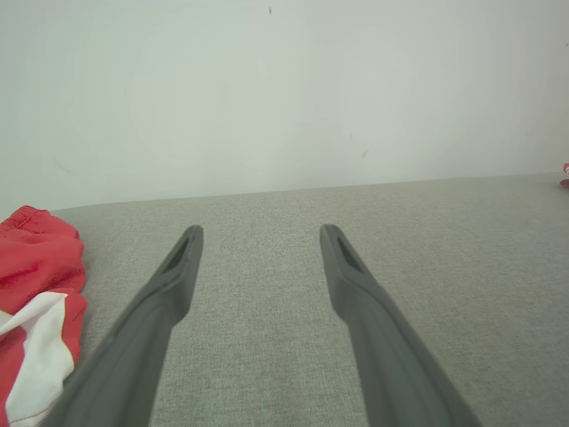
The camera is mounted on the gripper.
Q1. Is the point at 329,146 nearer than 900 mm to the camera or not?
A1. Yes.

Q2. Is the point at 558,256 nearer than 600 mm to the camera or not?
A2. Yes.

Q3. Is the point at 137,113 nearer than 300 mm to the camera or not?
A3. No.

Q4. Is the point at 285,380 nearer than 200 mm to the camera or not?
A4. Yes.

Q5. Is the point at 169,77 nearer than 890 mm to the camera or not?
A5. Yes.

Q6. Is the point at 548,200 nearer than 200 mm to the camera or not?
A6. No.

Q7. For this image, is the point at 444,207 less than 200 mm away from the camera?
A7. No.

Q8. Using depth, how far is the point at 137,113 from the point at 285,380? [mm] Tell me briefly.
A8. The distance of the point at 137,113 from the point at 285,380 is about 484 mm.

